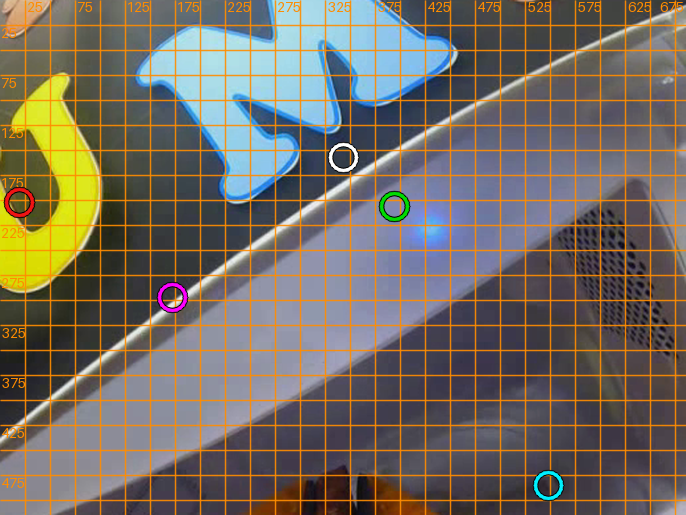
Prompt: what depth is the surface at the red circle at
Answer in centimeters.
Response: Approx. 52.7 centimeters.

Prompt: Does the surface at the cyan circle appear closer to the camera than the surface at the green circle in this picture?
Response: Nope.

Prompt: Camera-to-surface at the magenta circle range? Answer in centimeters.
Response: Approx. 51.6 centimeters.

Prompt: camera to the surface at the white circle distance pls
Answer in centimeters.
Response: Approx. 49.7 centimeters.

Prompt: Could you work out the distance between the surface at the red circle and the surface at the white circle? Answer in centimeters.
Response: Approx. 49.1 centimeters.

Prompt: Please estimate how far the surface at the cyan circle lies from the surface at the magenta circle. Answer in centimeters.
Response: Approx. 47.3 centimeters.

